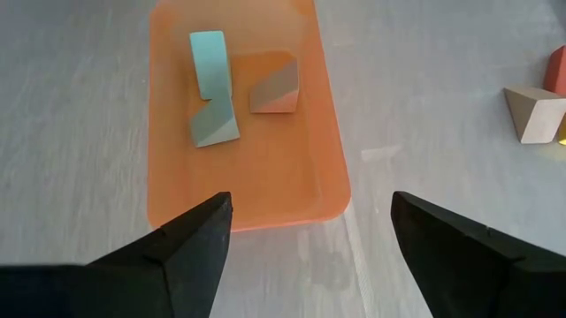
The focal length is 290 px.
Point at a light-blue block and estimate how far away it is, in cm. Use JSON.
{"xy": [210, 60], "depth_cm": 24.9}
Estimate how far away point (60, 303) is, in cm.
3.7
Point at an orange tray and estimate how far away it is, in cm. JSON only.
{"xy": [279, 167], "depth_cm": 25.3}
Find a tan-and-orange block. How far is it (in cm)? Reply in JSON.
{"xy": [274, 95], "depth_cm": 24.6}
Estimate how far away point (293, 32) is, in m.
0.266
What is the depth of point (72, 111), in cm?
26.7
